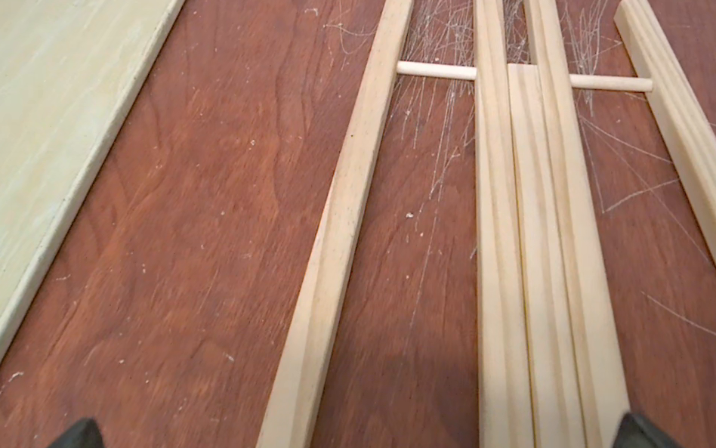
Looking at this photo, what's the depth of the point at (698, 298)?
About 18.9cm.
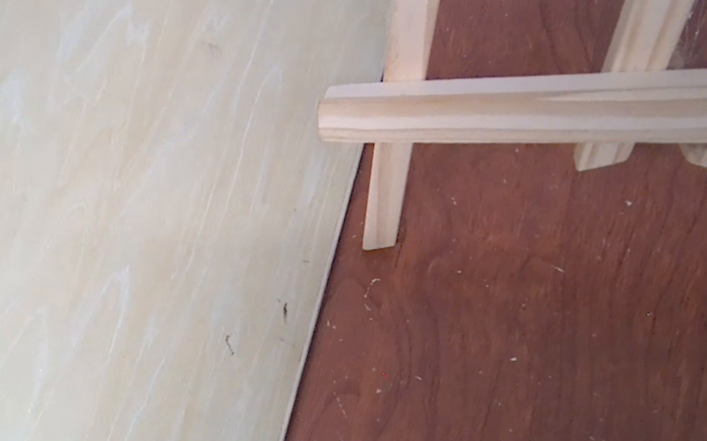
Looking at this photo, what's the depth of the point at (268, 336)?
About 25.5cm.
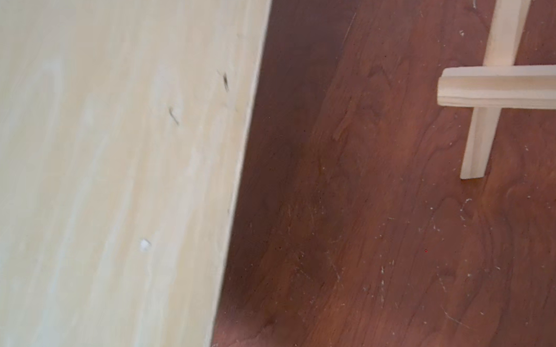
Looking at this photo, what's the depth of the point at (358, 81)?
About 31.9cm.
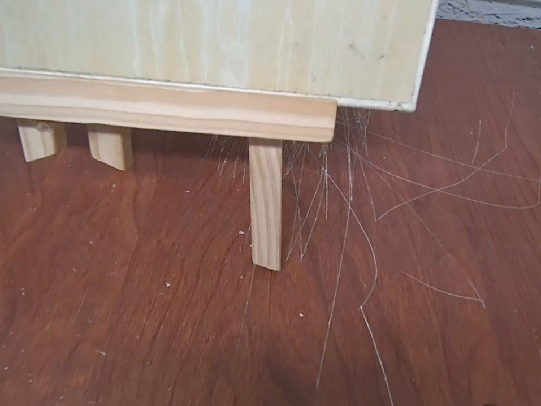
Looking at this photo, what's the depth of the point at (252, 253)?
About 20.1cm.
